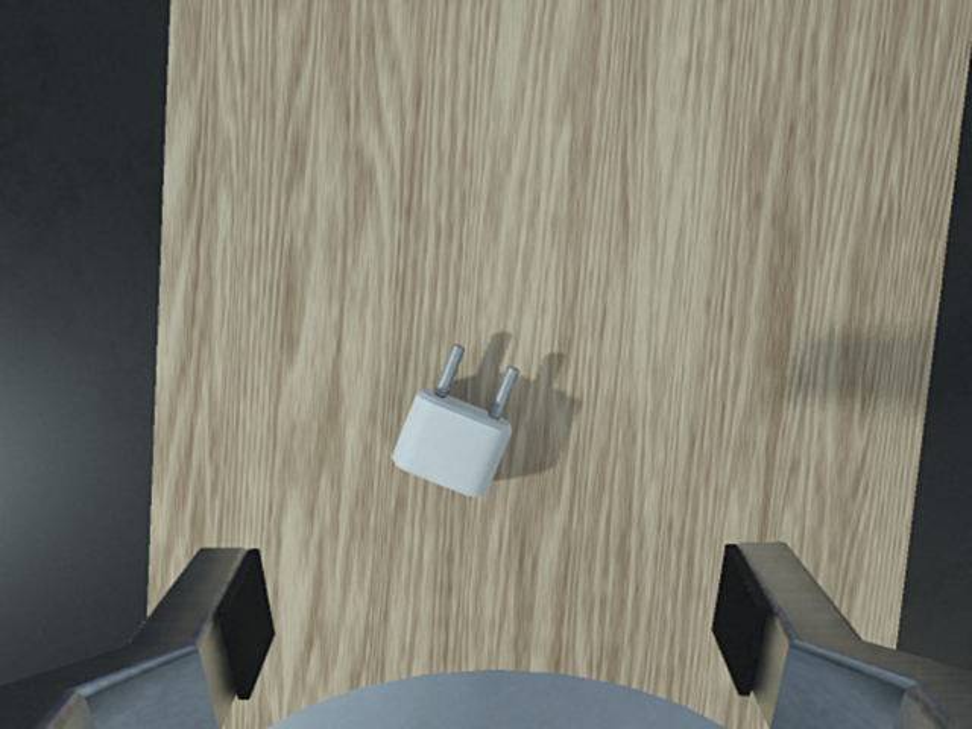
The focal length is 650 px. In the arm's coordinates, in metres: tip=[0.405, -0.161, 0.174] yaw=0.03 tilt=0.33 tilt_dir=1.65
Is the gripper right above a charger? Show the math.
Charger: pixel (454, 435)
Spot straight below the gripper: (496, 462)
Error right in the picture ≈ -0.014 m
Error up in the picture ≈ 0.013 m
Picture right, in the arm's axes = (cos(yaw), sin(yaw)) = (cos(0.03), sin(0.03)) = (1.000, 0.030)
Picture up, in the arm's axes = (-sin(yaw), cos(yaw)) = (-0.030, 1.000)
Move = error right * picture right + error up * picture up = -0.014 * (1.000, 0.030) + 0.013 * (-0.030, 1.000) = (-0.014, 0.013) m
New position = tip + move = (0.405, -0.161) + (-0.014, 0.013) = (0.391, -0.148) m
Distance to move = sqrt((-0.014)^2 + 0.013^2) = 0.019 m
Lined up (within 0.02 m)? 0.019 < 0.02, so yes
